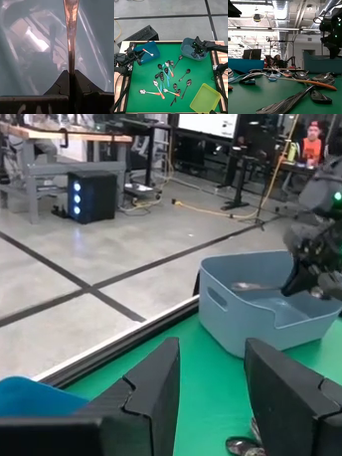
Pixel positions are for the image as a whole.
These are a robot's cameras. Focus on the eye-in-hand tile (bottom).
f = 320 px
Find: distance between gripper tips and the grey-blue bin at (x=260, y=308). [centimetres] Close to 36.9 centimetres.
